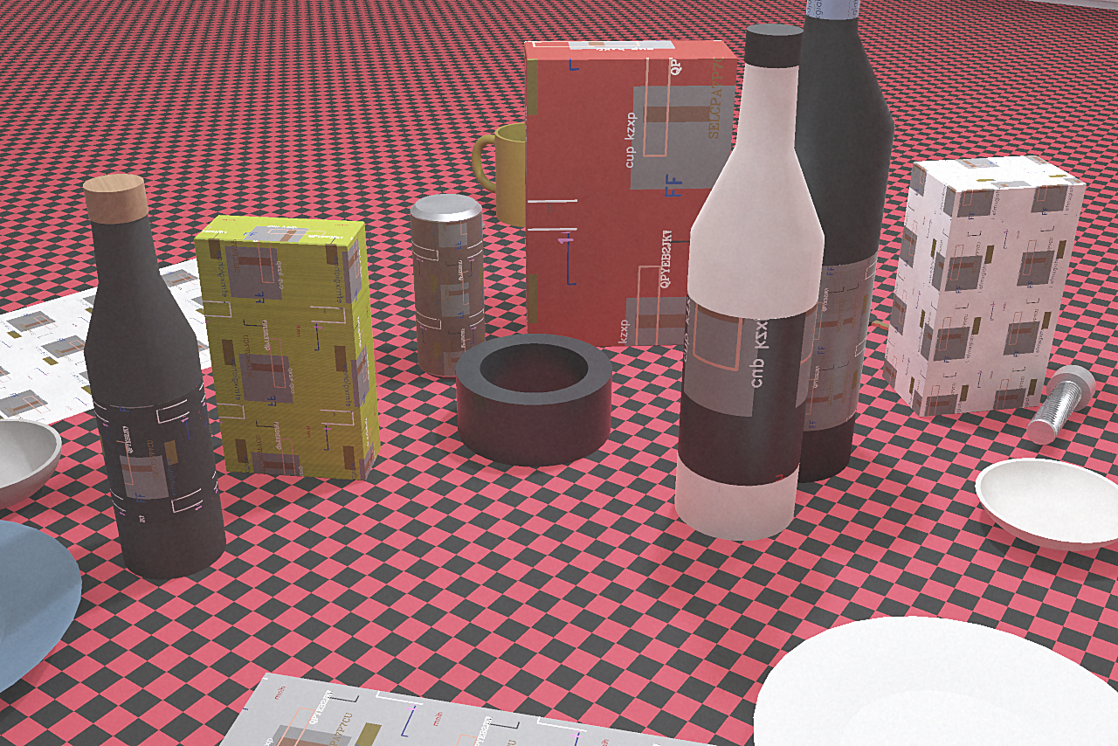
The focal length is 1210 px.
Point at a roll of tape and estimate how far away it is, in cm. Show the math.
Pixel: (534, 416)
Edges: (457, 400), (610, 400)
Span in pixels = 610 − 457 = 153 px
Physical span ≈ 10.5 cm
Depth = focal length × physical span ÷ span in pixels = 1210 × 10.5 ÷ 153 = 83.0 cm
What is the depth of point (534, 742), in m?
0.561
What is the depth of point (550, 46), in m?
0.910
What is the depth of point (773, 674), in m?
0.610
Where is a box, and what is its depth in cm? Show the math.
Pixel: (980, 282)
Edges: (964, 413), (1001, 157)
Span in pixels = √((1001 − 964)² + (413 − 157)²) = 259 px
Physical span ≈ 18.5 cm
Depth = focal length × physical span ÷ span in pixels = 1210 × 18.5 ÷ 259 = 86.4 cm
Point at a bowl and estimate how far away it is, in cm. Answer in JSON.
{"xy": [1051, 503], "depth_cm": 77.7}
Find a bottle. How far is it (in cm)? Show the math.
Pixel: (750, 313)
Edges: (724, 539), (780, 24)
Span in pixels = √((780 − 724)² + (539 − 24)²) = 518 px
Physical span ≈ 30.5 cm
Depth = focal length × physical span ÷ span in pixels = 1210 × 30.5 ÷ 518 = 71.2 cm
